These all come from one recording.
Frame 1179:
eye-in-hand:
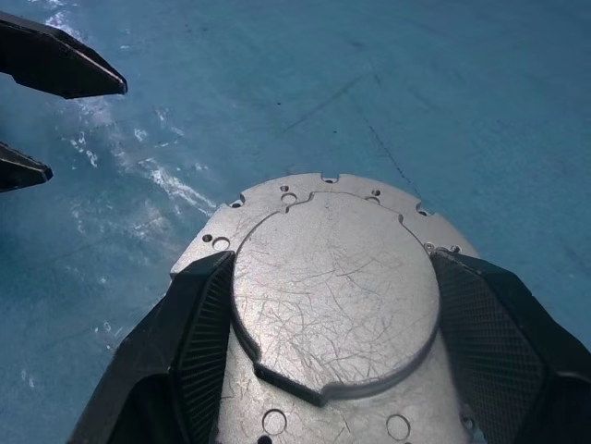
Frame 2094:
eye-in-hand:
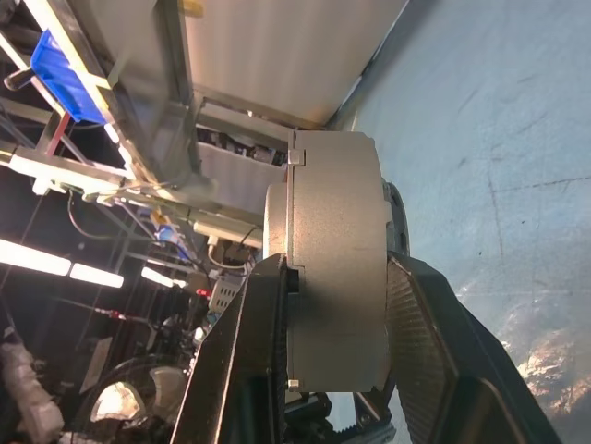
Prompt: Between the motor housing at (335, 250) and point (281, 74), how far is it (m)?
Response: 0.808 m

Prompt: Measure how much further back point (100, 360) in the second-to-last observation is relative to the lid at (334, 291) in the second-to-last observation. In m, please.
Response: 0.030 m

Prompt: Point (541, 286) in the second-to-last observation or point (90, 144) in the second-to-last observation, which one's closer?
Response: point (541, 286) in the second-to-last observation

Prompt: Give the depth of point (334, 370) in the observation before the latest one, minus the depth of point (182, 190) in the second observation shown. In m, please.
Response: -0.843 m

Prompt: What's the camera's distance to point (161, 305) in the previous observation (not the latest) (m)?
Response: 0.074 m

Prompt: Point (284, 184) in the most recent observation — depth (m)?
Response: 0.113 m

